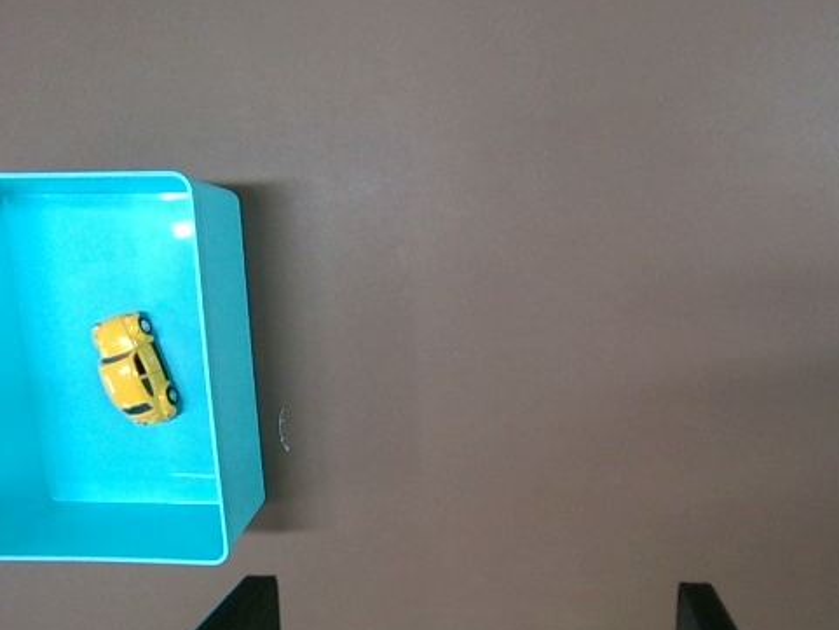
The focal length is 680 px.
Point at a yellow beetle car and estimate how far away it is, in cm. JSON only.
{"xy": [142, 391], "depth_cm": 61.5}
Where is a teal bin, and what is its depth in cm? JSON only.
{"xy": [65, 480], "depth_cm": 65.6}
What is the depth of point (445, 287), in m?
0.612
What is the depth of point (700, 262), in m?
0.600
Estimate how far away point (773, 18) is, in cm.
55.9
